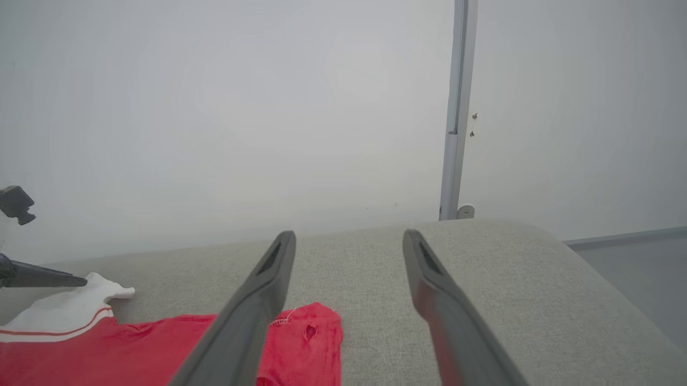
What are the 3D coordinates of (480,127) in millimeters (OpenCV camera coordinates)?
(304, -147, 581)

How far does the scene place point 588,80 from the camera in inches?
21.50

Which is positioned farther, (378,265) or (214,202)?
(214,202)

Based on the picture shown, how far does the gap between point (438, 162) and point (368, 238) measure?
26.0 centimetres

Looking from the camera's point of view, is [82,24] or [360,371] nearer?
[360,371]

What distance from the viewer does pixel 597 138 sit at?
23.87 inches

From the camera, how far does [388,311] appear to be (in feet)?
0.980

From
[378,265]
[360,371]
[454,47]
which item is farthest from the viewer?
[454,47]

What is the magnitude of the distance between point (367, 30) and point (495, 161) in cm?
41.2

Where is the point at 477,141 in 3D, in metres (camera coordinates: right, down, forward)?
(0.305, -0.118, 0.597)

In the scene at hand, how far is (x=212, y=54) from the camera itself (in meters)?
0.452

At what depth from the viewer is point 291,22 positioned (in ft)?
1.433

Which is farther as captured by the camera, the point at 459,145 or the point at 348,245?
the point at 459,145

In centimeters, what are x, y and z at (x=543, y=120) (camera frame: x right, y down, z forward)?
(44.9, -16.4, 58.3)

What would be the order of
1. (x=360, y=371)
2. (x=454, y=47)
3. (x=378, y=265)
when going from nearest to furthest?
(x=360, y=371) < (x=378, y=265) < (x=454, y=47)

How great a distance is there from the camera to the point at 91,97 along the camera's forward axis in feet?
1.544

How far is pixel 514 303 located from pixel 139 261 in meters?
0.565

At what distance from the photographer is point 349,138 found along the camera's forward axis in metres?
0.539

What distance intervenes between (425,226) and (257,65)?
407 millimetres

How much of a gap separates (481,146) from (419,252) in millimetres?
601

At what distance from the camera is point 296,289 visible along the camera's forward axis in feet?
1.122

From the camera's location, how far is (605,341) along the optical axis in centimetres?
24.8

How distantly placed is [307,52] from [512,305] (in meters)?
0.479
